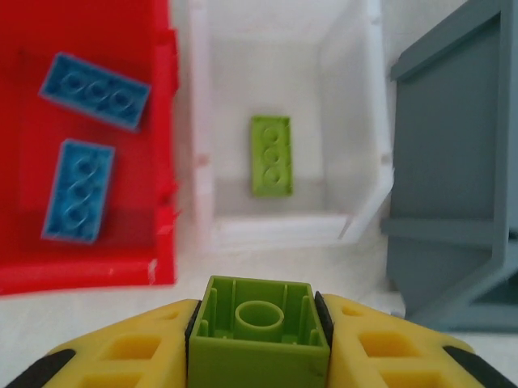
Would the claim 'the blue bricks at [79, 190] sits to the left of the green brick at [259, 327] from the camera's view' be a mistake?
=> no
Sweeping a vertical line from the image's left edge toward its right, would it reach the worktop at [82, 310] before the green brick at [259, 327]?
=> yes
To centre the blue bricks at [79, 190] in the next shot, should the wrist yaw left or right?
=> left
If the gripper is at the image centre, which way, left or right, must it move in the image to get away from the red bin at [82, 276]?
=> right
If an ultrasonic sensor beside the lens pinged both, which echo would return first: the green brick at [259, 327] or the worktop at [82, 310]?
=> the green brick
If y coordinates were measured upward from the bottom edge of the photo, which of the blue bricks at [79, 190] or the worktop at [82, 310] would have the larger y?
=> the blue bricks
